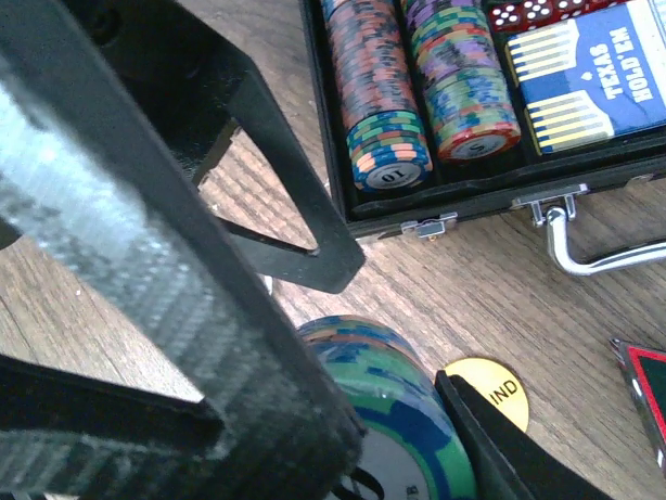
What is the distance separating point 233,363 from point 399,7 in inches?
9.58

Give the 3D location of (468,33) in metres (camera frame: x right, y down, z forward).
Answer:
(0.065, -0.105, 0.201)

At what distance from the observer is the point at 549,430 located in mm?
201

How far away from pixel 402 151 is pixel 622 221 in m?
0.119

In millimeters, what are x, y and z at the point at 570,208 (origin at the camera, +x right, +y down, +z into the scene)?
(109, -19, 193)

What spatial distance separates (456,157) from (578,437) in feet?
0.483

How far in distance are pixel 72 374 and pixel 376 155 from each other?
16.8cm

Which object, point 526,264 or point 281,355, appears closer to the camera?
point 281,355

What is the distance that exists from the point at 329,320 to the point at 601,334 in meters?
0.175

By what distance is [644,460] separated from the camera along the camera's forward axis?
0.190 meters

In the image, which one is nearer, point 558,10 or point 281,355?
point 281,355

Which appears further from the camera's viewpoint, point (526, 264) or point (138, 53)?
point (526, 264)

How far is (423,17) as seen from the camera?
0.212m

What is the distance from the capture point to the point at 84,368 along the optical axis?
265 millimetres

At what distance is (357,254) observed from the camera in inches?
5.11

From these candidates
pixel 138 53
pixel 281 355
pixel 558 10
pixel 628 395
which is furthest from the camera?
pixel 558 10

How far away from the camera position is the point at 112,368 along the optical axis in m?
0.260

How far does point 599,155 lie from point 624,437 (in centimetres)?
13.0

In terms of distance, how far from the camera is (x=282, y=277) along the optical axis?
132 millimetres

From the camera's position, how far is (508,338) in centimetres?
21.3

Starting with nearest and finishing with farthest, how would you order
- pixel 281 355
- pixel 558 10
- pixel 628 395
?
pixel 281 355 → pixel 628 395 → pixel 558 10

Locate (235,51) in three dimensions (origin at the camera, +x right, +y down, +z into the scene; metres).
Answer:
(-0.028, -0.057, 0.120)

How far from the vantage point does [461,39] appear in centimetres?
20.1
